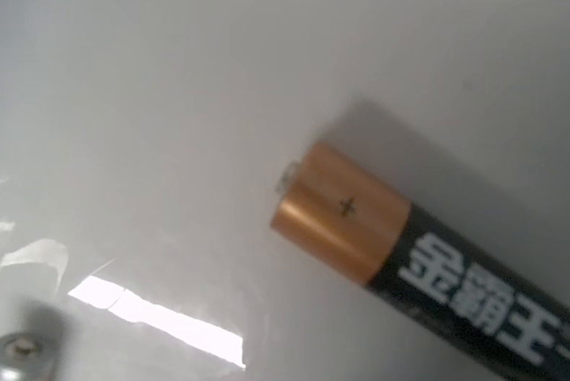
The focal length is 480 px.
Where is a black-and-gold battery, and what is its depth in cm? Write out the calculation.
Position in the image: (345, 216)
Opposite edges: (405, 313), (458, 233)
Size in pixels = √((458 − 405)² + (313 − 233)²) = 96 px
Actual size ≈ 1.3 cm
Depth = focal length × actual size ÷ size in pixels = 480 × 1.3 ÷ 96 = 6.5 cm
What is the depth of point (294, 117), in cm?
7.3
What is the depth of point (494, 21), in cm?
6.7
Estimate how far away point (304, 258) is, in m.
0.081
